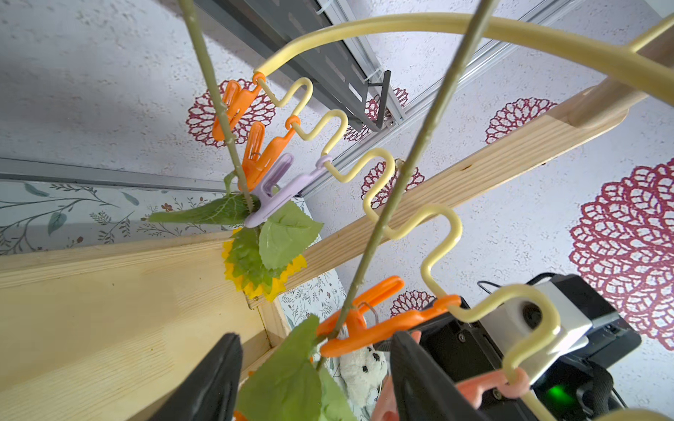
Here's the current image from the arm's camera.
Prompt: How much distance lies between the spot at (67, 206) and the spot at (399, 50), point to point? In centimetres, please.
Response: 60.5 cm

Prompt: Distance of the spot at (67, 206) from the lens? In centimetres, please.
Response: 31.1 cm

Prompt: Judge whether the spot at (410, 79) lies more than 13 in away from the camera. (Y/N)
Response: Y

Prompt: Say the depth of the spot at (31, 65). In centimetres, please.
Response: 23.5 cm

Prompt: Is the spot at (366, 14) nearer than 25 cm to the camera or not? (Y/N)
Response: N

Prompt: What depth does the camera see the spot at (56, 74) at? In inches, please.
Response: 10.0 in

